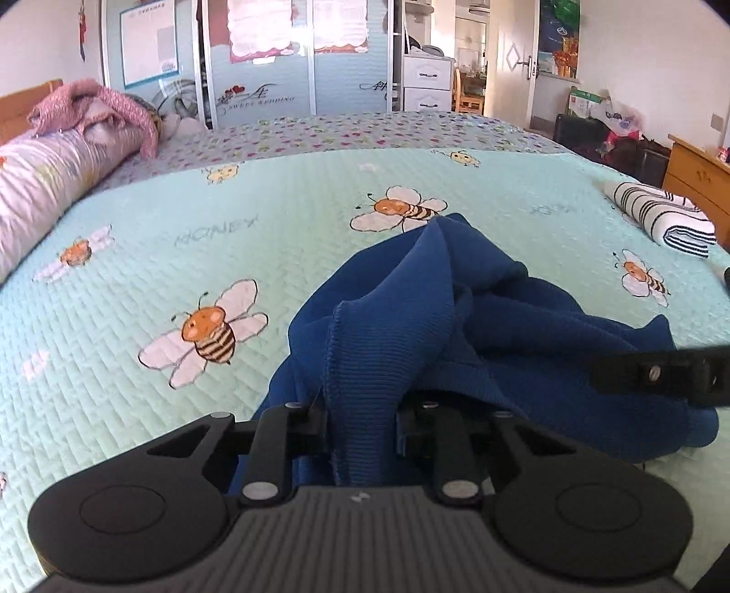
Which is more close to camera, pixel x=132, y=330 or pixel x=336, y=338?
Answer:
That would be pixel x=336, y=338.
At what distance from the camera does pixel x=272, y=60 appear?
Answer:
Around 169.7 centimetres.
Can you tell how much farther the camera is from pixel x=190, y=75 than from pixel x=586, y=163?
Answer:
Pixel x=190, y=75 is farther by 78.9 centimetres.
